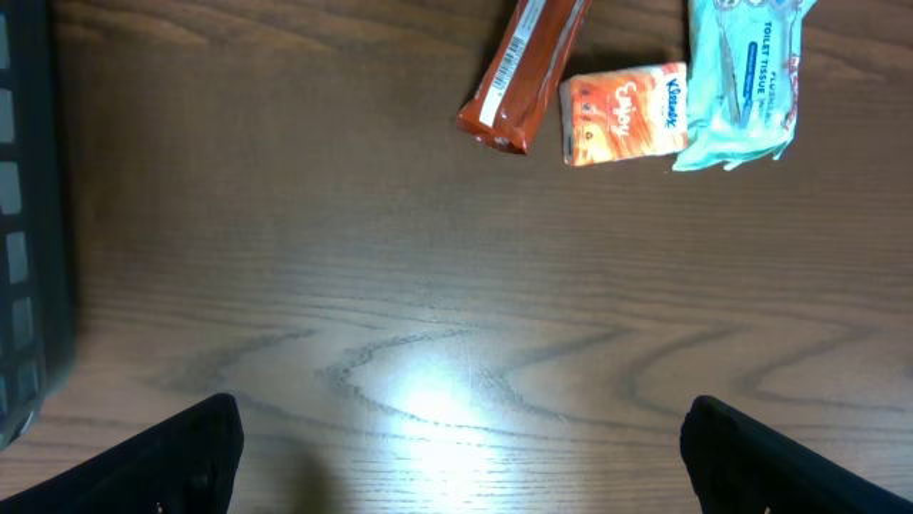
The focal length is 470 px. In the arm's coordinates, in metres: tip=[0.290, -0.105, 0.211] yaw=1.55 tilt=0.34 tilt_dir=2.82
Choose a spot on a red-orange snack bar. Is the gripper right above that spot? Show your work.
Red-orange snack bar: at (502, 113)
Going straight down, the gripper lands at: (425, 263)
Offset right in the picture ~ 0.046 m
Offset up in the picture ~ 0.096 m
Picture right, in the arm's axes = (cos(yaw), sin(yaw)) = (cos(1.55), sin(1.55)) = (0.021, 1.000)
Picture up, in the arm's axes = (-sin(yaw), cos(yaw)) = (-1.000, 0.021)
Move = offset right * picture right + offset up * picture up = 0.046 * (0.021, 1.000) + 0.096 * (-1.000, 0.021) = (-0.095, 0.048) m
Goal = tip + move = (0.290, -0.105) + (-0.095, 0.048) = (0.195, -0.057) m
Distance to move = sqrt((-0.095)**2 + 0.048**2) = 0.106 m
Lined up (within 0.02 m)? 0.106 >= 0.02, so no
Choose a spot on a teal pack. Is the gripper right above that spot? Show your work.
Teal pack: at (746, 30)
Going straight down, the gripper lands at: (425, 263)
Offset right in the picture ~ 0.182 m
Offset up in the picture ~ 0.143 m
Picture right, in the arm's axes = (cos(yaw), sin(yaw)) = (cos(1.55), sin(1.55)) = (0.021, 1.000)
Picture up, in the arm's axes = (-sin(yaw), cos(yaw)) = (-1.000, 0.021)
Move = offset right * picture right + offset up * picture up = 0.182 * (0.021, 1.000) + 0.143 * (-1.000, 0.021) = (-0.139, 0.185) m
Goal = tip + move = (0.290, -0.105) + (-0.139, 0.185) = (0.151, 0.080) m
Distance to move = sqrt((-0.139)**2 + 0.185**2) = 0.231 m
Lined up (within 0.02 m)? 0.231 >= 0.02, so no
